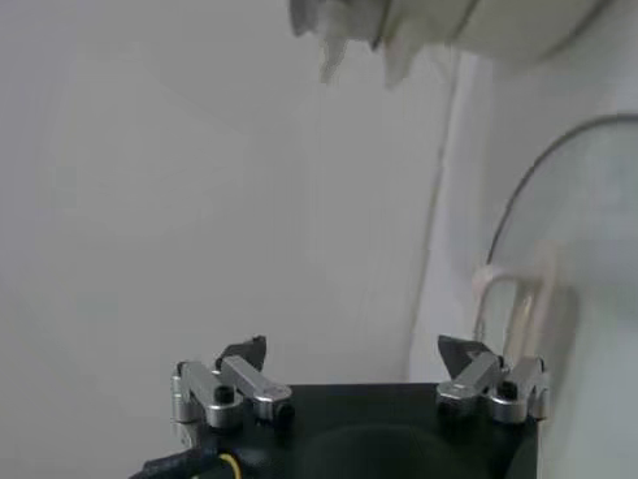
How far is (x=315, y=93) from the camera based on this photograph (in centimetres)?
64.5

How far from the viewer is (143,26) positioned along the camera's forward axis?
2.070ft

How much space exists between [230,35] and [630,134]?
551 millimetres

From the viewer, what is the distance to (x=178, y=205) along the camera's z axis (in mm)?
667

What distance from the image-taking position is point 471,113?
1.794 feet

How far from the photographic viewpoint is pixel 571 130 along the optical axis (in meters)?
0.316

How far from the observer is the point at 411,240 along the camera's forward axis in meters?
0.671

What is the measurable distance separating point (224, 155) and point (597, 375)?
55.3 centimetres

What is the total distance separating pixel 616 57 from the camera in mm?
276

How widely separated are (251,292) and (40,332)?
348 millimetres

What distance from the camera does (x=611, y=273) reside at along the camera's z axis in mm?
253

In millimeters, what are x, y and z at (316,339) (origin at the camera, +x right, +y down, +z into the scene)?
(-4, 162, 695)

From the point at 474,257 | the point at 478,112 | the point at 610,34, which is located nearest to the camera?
the point at 610,34

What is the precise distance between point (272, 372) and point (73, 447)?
36.0 centimetres

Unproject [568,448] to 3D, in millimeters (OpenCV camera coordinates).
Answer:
(162, 135, 269)

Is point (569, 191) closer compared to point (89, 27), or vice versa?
point (569, 191)

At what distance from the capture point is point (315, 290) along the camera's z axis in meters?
0.685

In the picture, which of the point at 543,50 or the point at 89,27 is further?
the point at 89,27

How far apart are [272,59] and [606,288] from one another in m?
0.544

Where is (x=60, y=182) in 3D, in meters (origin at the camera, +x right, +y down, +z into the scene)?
(-0.398, -0.087, 0.663)

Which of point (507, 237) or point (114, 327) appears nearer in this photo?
point (507, 237)

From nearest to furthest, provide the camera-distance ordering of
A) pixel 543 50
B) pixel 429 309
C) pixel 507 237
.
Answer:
pixel 543 50 → pixel 507 237 → pixel 429 309

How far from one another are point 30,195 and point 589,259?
0.741 m
